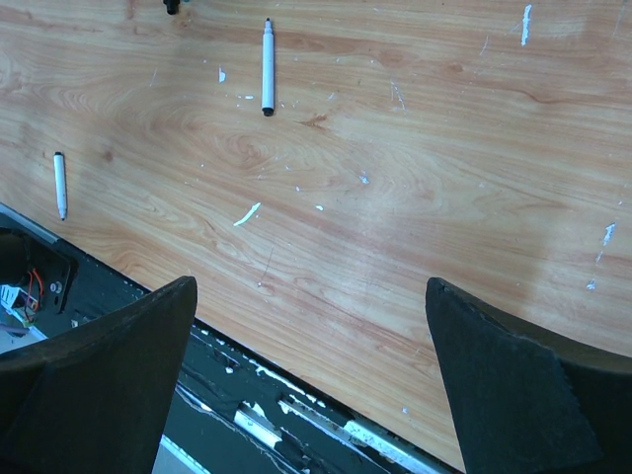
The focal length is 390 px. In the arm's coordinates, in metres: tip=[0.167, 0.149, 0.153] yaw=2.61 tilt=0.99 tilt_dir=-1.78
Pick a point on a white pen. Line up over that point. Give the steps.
White pen: pixel (269, 39)
Where the gripper would land: (393, 269)
Offset right in the picture: about -0.104 m
Offset up in the picture: about 0.197 m
Picture right, in the arm's axes = (cos(yaw), sin(yaw)) = (cos(2.61), sin(2.61)) = (-0.862, 0.507)
Picture up, in the arm's axes = (-sin(yaw), cos(yaw)) = (-0.507, -0.862)
Move = offset right * picture right + offset up * picture up = -0.104 * (-0.862, 0.507) + 0.197 * (-0.507, -0.862) = (-0.010, -0.223) m
Goal = tip + move = (0.167, 0.149) + (-0.010, -0.223) = (0.157, -0.074) m
Length of the move = sqrt((-0.010)^2 + (-0.223)^2) = 0.223 m
Lined up before moving (within 0.02 m)? 0.223 >= 0.02, so no
